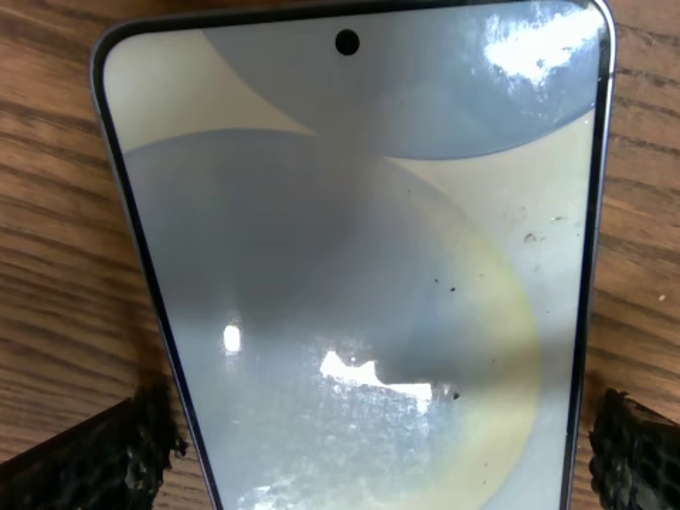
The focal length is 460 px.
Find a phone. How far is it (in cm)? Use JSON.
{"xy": [357, 143], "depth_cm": 7.3}
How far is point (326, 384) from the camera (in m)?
0.088
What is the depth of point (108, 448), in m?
0.078
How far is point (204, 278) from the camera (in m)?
0.079
